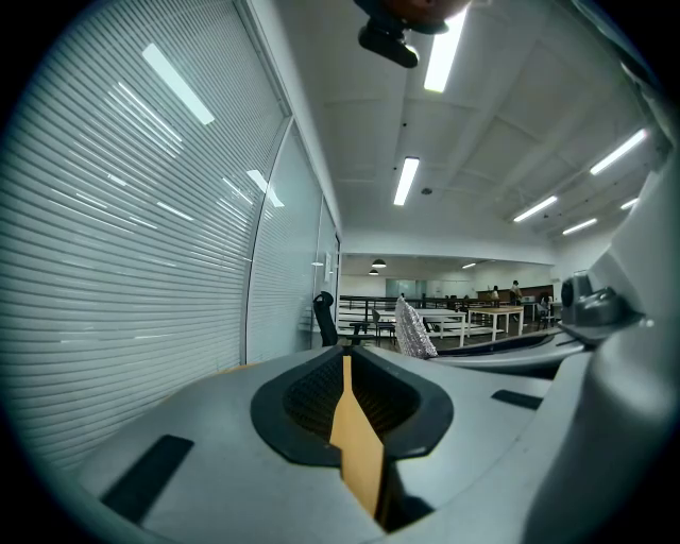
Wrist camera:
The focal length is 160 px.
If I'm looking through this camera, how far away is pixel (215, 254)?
~0.50 meters
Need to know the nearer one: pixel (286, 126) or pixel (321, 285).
pixel (286, 126)
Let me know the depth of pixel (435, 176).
~2.59 meters
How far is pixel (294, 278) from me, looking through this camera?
~1.26 meters
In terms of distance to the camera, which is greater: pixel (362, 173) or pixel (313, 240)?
pixel (362, 173)
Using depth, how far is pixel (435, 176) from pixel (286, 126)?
~2.92 meters
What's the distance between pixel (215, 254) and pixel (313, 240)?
~1.25 meters
